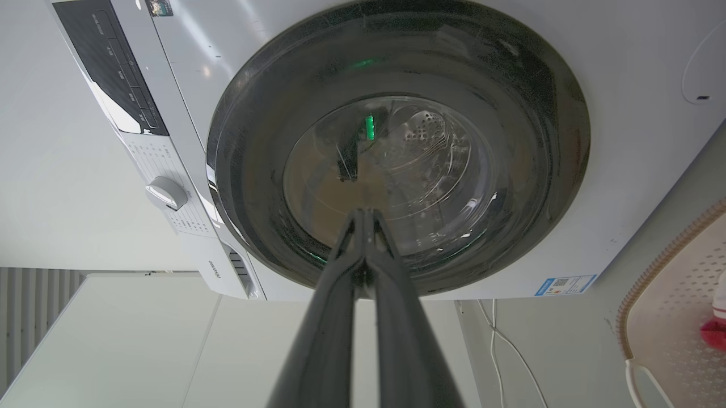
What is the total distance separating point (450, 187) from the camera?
45.9 centimetres

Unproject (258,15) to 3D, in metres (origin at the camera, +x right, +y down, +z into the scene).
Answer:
(-0.099, -0.178, 0.265)

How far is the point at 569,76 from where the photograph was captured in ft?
0.876

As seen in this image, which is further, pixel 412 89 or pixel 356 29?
pixel 412 89

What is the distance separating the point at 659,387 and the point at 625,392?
10.67 inches

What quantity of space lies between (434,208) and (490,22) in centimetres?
29.9

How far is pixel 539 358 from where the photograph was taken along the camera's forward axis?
0.837 m

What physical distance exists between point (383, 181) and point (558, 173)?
0.235 metres

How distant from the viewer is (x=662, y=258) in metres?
0.329

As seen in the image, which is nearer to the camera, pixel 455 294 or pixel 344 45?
pixel 344 45

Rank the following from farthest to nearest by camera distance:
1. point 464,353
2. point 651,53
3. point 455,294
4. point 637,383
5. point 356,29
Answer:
1. point 464,353
2. point 455,294
3. point 637,383
4. point 651,53
5. point 356,29

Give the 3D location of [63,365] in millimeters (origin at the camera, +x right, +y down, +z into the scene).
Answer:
(-1254, 697, 1094)

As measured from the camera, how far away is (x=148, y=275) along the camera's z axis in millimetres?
1415

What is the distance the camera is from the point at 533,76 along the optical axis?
0.271 meters

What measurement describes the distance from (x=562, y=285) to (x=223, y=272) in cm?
70.7

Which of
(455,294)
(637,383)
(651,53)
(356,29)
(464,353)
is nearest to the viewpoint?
(356,29)

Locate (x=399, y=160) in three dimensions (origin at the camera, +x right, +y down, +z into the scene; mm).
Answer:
(58, -61, 421)

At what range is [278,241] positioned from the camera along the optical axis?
1.454 ft

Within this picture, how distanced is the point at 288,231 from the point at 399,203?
18.7 cm

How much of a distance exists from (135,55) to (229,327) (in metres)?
1.232

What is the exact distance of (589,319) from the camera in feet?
2.080

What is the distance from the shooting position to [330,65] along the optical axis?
26.4cm

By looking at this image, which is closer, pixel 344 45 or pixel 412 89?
pixel 344 45
